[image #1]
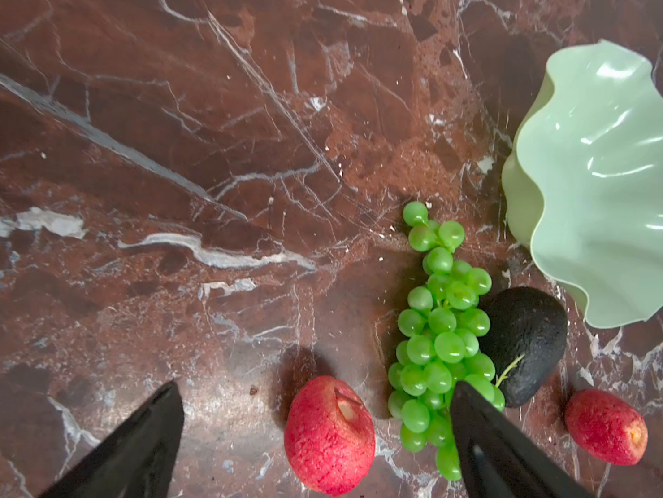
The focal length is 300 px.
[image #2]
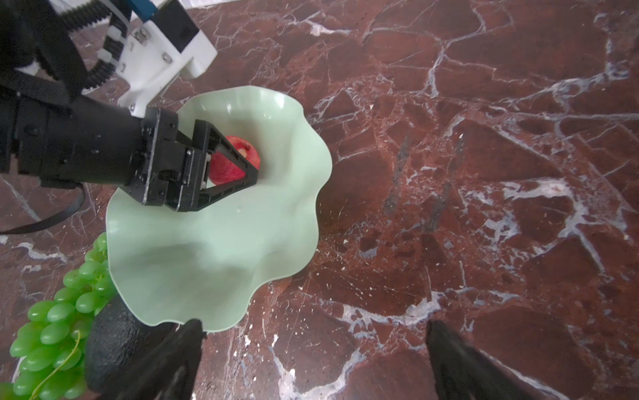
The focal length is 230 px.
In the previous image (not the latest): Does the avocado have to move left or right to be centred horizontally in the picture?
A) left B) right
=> A)
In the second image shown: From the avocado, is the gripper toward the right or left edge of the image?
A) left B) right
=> B)
